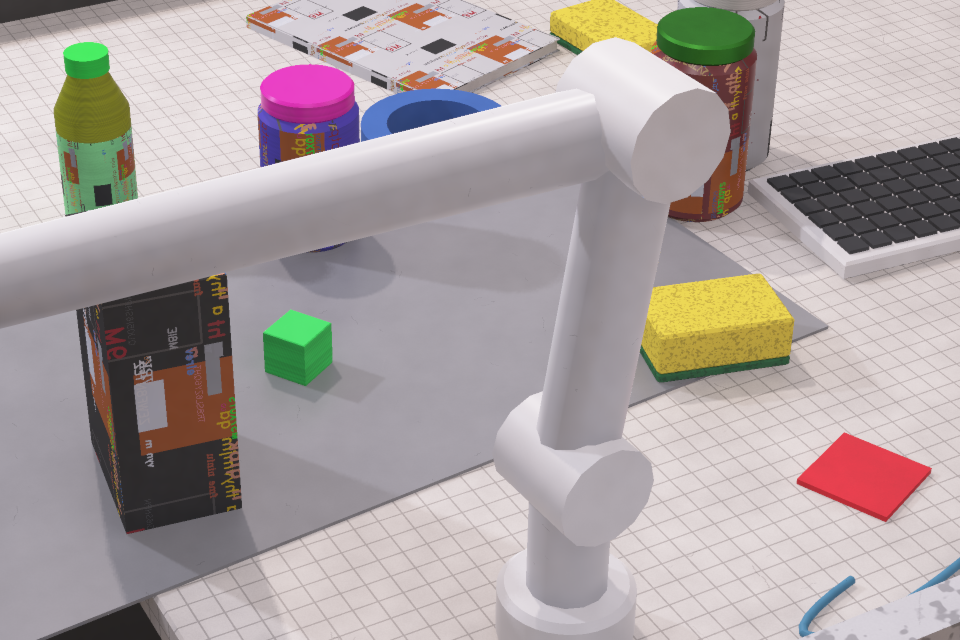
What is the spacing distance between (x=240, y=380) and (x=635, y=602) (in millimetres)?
334

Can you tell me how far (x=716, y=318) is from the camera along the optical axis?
1267 millimetres

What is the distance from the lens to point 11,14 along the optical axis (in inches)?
67.26

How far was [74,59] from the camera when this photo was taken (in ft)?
4.37

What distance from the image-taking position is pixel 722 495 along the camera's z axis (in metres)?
1.18

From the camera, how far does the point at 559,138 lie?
35.64 inches

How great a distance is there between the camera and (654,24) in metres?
1.67

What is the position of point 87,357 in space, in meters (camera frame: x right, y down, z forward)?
(-0.226, 0.022, 1.147)

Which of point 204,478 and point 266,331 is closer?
point 204,478

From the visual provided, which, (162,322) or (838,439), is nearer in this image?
(162,322)

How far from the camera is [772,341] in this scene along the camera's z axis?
4.176ft

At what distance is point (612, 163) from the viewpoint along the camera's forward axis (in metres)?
0.91

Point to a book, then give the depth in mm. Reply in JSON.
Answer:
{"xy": [407, 40], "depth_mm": 1664}

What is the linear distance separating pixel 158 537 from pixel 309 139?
1.075 ft

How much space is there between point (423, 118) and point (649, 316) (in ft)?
1.16

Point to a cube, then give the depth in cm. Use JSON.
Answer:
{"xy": [297, 347], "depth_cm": 124.6}

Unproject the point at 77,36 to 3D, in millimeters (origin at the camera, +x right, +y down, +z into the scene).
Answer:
(-341, -240, 1688)

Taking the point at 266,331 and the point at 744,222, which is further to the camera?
the point at 744,222
